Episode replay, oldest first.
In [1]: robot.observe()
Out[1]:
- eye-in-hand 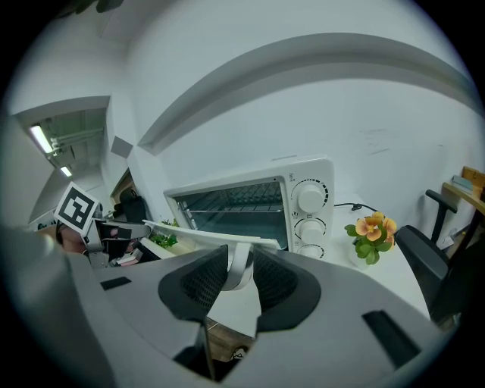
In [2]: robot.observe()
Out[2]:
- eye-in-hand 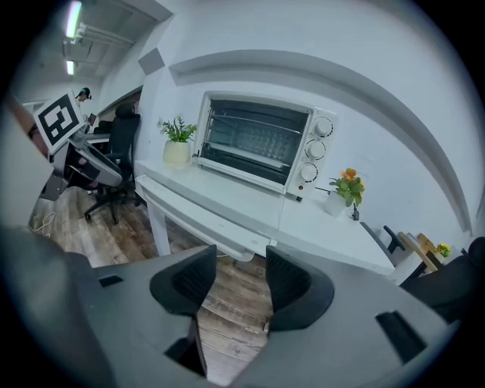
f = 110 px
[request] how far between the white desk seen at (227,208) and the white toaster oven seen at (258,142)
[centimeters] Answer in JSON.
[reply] {"value_cm": 44}
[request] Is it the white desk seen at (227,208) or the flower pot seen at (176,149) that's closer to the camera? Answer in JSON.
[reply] {"value": "white desk"}
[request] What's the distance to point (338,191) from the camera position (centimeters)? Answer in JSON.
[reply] {"value_cm": 26}
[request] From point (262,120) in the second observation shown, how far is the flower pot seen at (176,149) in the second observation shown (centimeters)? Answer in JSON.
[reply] {"value_cm": 31}
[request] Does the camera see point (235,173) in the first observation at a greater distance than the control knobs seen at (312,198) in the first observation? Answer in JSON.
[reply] {"value": true}
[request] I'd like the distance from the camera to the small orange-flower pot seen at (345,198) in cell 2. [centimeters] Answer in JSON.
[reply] {"value_cm": 25}
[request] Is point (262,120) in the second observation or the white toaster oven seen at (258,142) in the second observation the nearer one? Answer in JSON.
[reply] {"value": "point (262,120) in the second observation"}
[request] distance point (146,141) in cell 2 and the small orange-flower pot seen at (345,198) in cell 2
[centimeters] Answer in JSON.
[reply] {"value_cm": 142}
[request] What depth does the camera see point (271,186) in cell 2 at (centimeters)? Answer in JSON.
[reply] {"value_cm": 33}
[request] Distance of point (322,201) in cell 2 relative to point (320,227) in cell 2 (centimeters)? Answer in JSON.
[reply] {"value_cm": 23}
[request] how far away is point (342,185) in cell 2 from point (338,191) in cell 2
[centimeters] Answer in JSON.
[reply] {"value_cm": 2}
